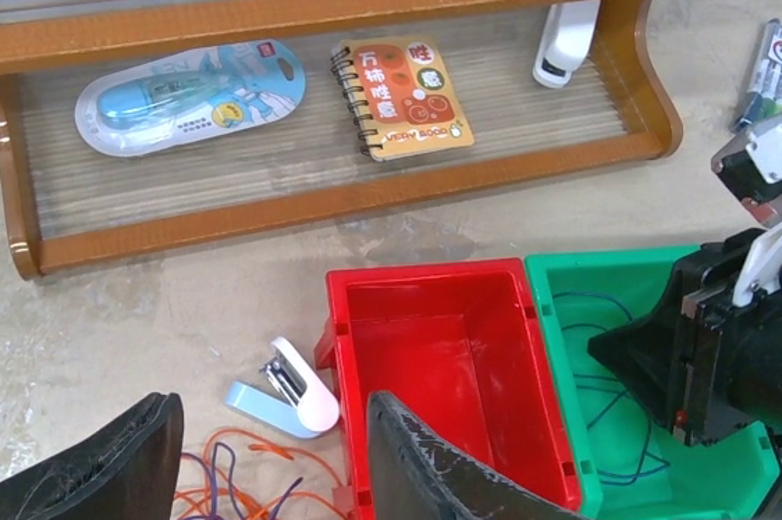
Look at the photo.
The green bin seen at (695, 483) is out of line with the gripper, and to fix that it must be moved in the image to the left.
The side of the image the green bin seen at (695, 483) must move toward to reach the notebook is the left.
